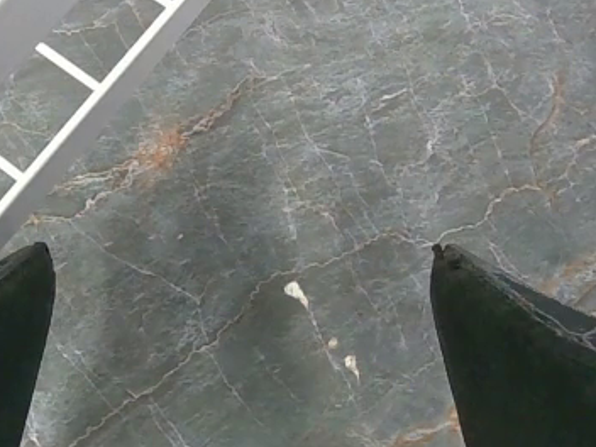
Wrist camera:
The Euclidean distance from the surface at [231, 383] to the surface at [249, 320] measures 1.7 cm.
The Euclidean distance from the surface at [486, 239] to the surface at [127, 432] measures 11.4 cm.
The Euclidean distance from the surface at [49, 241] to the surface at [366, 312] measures 9.0 cm.
